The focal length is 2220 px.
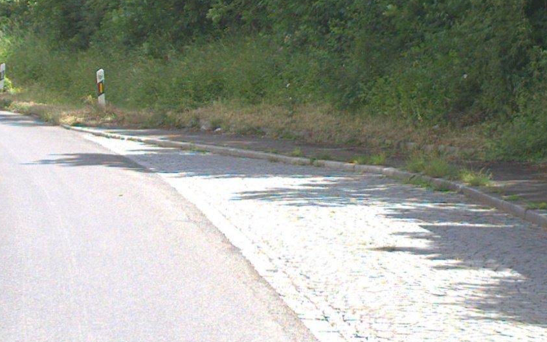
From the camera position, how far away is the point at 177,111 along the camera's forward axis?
40.2 metres

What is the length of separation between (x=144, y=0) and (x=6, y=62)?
65.4 feet

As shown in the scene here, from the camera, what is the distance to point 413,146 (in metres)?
31.2

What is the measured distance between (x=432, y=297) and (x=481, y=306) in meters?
0.49

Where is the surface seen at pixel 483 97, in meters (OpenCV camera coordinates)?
(2.96, -1.03, 31.36)

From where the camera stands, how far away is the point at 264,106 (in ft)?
129

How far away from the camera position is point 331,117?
35.4m

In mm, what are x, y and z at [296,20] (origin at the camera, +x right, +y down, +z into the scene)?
(463, -3000, 44527)

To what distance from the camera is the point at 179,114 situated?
40.3 meters

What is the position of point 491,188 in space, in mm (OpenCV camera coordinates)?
(2191, 176, 22356)

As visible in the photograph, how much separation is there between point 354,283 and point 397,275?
1.53 ft

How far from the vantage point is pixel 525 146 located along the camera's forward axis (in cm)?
2729

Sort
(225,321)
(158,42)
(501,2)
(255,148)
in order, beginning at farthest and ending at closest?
(158,42), (255,148), (501,2), (225,321)

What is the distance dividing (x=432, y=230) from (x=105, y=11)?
41.5 metres

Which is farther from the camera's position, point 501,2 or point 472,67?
point 472,67

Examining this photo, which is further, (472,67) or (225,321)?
(472,67)

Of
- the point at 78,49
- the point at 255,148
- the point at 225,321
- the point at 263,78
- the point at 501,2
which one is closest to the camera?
the point at 225,321

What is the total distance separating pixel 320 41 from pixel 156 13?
9424 millimetres

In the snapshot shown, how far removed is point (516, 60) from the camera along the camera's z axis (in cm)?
2831

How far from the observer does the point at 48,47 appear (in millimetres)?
67239

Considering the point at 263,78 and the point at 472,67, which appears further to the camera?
the point at 263,78

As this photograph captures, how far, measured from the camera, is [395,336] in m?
11.8

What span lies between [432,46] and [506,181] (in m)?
12.4
